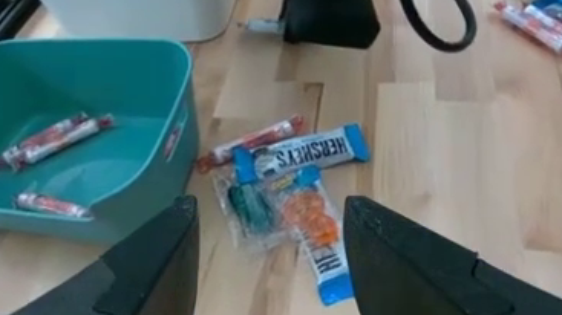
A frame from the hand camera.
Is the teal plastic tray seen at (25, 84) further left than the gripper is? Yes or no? yes
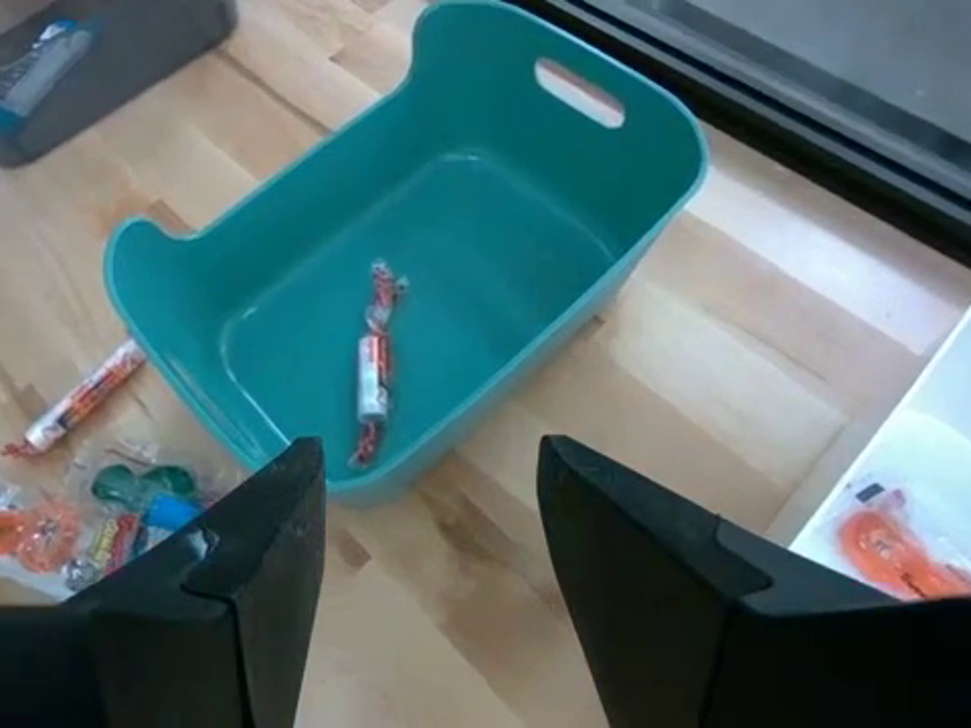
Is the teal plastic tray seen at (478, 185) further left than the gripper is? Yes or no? no
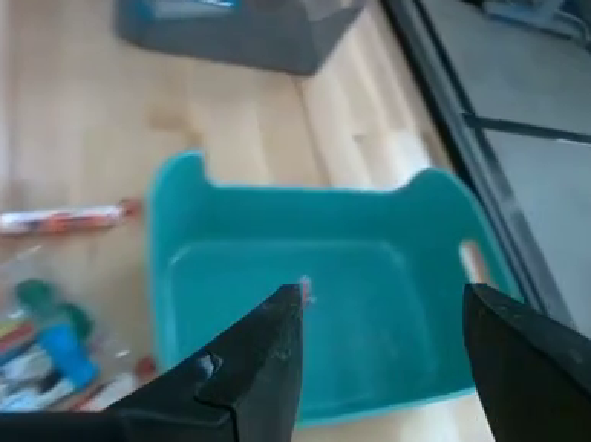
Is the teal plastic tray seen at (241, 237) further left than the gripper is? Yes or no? yes
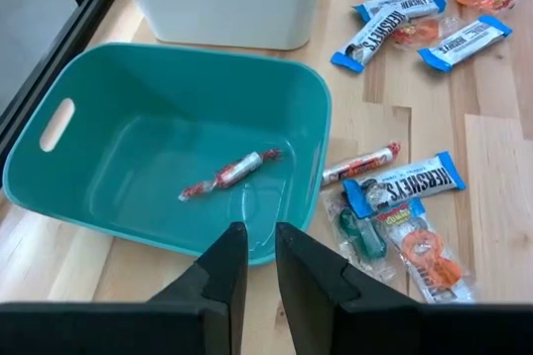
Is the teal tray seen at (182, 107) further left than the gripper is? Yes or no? yes
